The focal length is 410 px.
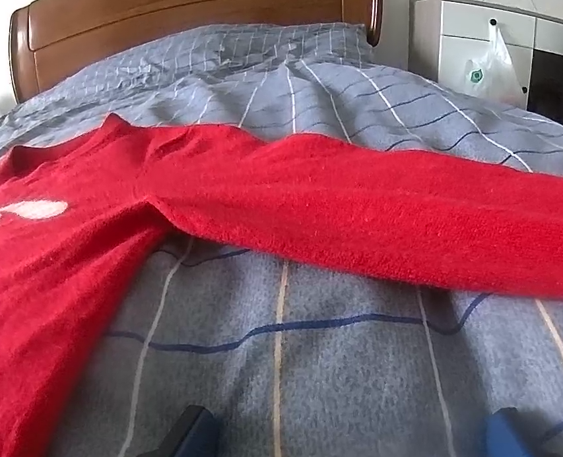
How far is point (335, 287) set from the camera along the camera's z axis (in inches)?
5.19

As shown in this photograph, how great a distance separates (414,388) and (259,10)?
1.708m

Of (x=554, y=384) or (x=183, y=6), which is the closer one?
(x=554, y=384)

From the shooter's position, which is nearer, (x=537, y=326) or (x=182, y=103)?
(x=537, y=326)

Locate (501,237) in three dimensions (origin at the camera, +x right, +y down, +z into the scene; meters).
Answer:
(0.068, 0.001, 0.114)

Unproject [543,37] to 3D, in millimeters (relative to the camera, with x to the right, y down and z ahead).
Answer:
(941, -796, 1209)

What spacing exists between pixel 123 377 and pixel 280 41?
139.8cm

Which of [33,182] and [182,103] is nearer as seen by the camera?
[33,182]

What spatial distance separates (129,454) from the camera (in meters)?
0.084

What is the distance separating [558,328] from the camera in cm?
9.5

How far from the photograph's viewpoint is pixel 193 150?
27.9 centimetres

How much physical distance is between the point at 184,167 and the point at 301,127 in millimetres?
107

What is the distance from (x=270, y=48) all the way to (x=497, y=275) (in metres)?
1.322

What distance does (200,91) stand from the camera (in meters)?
0.545

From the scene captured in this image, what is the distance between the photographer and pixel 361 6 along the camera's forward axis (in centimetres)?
151.2

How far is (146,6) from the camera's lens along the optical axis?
59.16 inches

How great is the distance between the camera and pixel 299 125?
31.7 cm

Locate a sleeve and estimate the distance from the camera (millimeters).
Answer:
(475, 229), 119 millimeters
